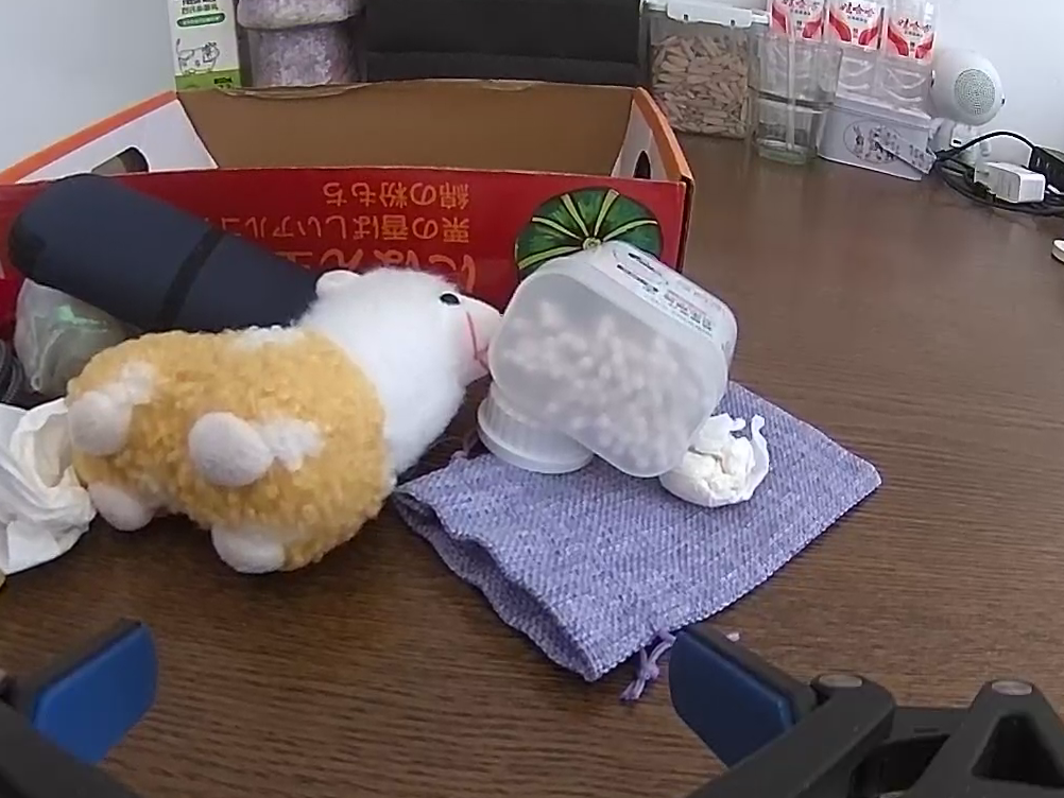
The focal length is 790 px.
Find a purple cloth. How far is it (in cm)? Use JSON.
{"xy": [594, 559], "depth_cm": 20.6}
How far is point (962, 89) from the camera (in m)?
0.584
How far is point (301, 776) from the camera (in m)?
0.168
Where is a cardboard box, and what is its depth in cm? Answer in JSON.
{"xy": [469, 181], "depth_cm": 29.7}
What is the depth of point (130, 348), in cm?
22.0
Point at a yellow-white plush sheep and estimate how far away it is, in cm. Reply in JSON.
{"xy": [275, 435], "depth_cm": 18.8}
